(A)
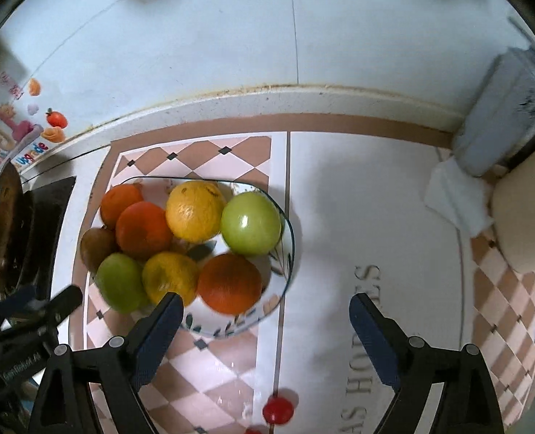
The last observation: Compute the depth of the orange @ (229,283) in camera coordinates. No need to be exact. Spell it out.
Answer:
Seventeen centimetres
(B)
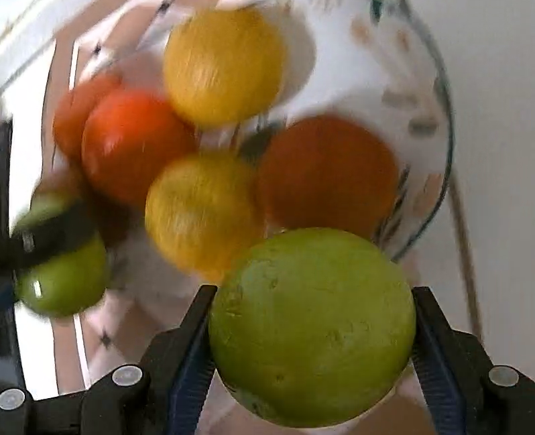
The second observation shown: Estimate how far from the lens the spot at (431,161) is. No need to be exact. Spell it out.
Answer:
Sixteen centimetres
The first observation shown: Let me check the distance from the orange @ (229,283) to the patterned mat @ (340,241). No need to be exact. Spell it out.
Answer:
Twelve centimetres
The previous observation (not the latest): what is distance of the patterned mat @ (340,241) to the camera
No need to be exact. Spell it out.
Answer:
Twenty-three centimetres
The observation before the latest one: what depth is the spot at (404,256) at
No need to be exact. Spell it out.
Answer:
Twenty-one centimetres
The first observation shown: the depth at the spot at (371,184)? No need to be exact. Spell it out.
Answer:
Twenty-five centimetres
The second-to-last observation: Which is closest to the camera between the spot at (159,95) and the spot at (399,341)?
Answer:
The spot at (399,341)
